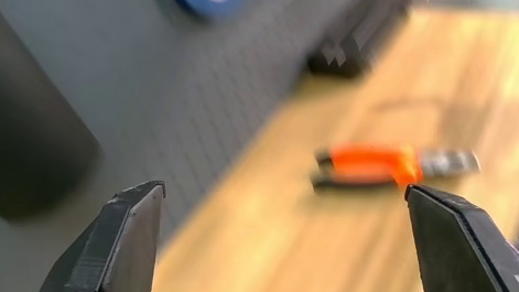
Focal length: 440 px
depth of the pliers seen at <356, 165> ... 45 cm.
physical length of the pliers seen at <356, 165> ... 15 cm.
